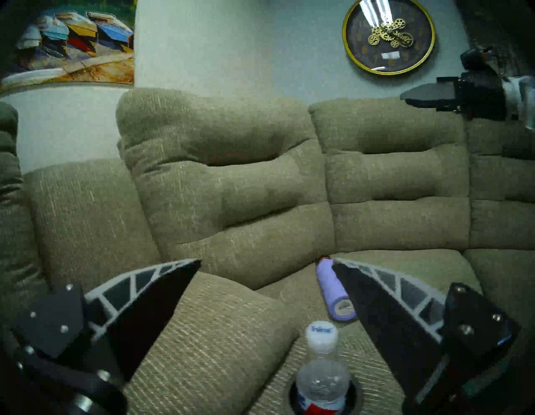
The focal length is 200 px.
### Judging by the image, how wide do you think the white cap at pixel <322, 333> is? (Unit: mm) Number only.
34

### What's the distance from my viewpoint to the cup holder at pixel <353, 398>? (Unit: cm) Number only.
21.8

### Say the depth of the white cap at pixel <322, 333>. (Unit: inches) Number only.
8.1

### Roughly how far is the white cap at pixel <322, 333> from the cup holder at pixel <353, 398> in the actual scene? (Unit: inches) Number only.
5.2

